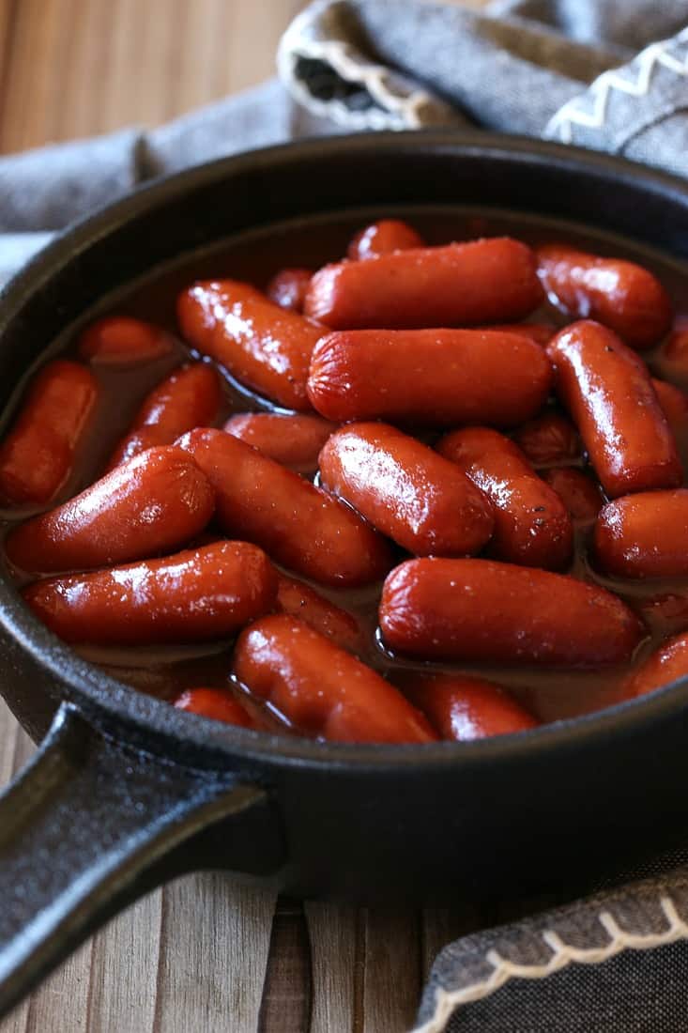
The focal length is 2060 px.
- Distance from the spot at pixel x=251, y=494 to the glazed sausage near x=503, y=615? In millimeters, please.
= 59
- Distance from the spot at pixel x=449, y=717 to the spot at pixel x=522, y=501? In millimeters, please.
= 49
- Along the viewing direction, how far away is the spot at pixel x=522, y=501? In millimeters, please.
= 411
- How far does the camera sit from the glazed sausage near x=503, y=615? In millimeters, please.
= 391
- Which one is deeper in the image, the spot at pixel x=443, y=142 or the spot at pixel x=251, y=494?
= spot at pixel x=443, y=142
